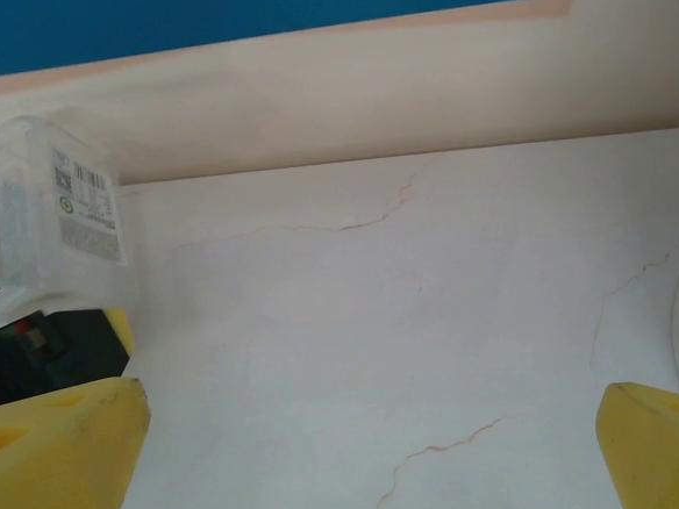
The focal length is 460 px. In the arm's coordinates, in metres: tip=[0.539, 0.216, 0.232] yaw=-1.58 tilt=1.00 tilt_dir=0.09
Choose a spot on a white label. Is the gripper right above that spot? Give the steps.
White label: at (86, 205)
Going straight down, the gripper lands at: (422, 470)
Offset right in the image ≈ -0.240 m
Offset up in the image ≈ 0.175 m
Image right, in the arm's axes = (cos(yaw), sin(yaw)) = (cos(-1.58), sin(-1.58)) = (-0.009, -1.000)
Image up, in the arm's axes = (-sin(yaw), cos(yaw)) = (1.000, -0.009)
Move = offset right × image right + offset up × image up = -0.240 × (-0.009, -1.000) + 0.175 × (1.000, -0.009) = (0.177, 0.238) m
Goal = tip + move = (0.539, 0.216) + (0.177, 0.238) = (0.716, 0.454) m
Length of the move = √(0.177² + 0.238²) = 0.297 m
Lined up (within 0.02 m)? 0.297 ≥ 0.02, so no
